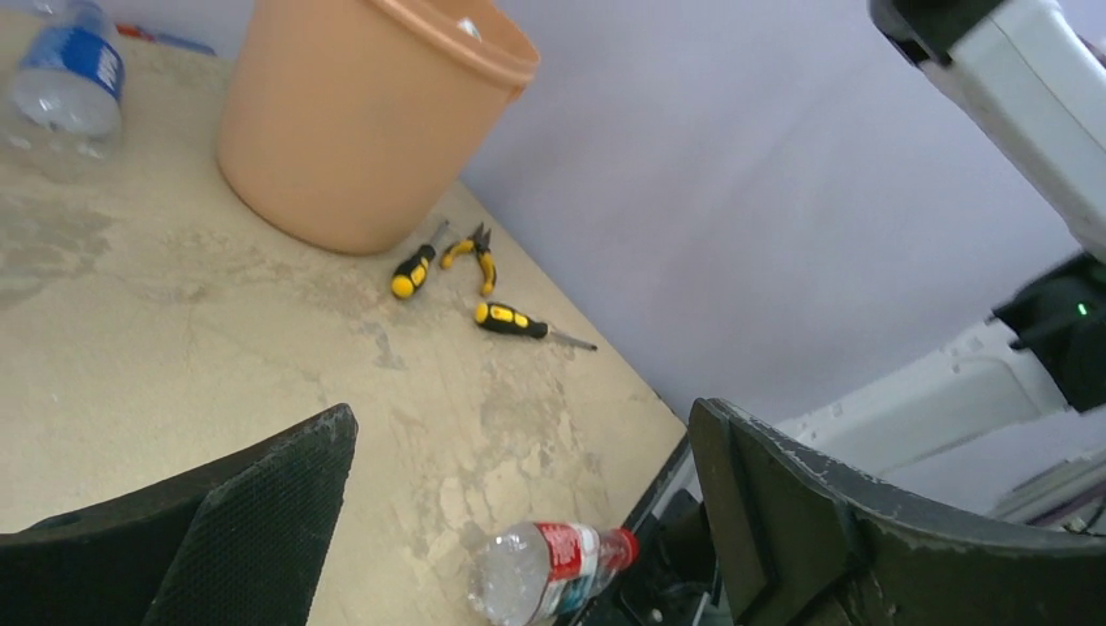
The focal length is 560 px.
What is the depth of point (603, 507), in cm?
53.9
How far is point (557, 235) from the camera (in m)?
0.855
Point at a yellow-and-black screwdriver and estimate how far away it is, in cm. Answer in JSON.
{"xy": [501, 318], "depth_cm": 61.0}
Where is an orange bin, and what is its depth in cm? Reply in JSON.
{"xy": [371, 97], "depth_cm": 44.1}
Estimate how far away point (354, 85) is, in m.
0.434
